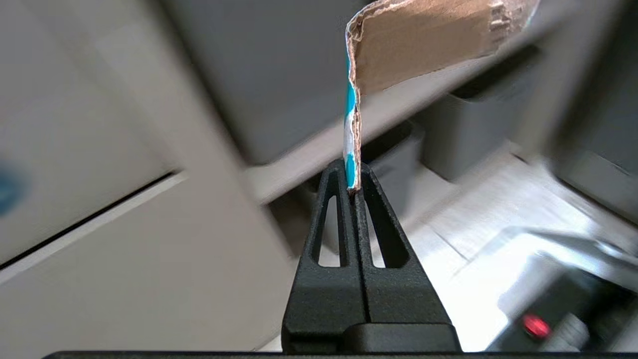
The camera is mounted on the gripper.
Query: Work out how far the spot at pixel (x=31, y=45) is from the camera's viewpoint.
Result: approximately 22.5 centimetres
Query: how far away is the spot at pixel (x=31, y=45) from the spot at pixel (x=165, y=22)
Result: approximately 11.4 centimetres
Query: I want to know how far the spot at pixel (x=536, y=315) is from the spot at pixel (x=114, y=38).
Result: approximately 85.2 centimetres
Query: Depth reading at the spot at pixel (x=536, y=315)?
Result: approximately 68.1 centimetres
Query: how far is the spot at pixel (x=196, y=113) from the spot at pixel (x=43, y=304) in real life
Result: approximately 26.1 centimetres
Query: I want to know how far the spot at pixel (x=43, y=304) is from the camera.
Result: approximately 33.8 centimetres
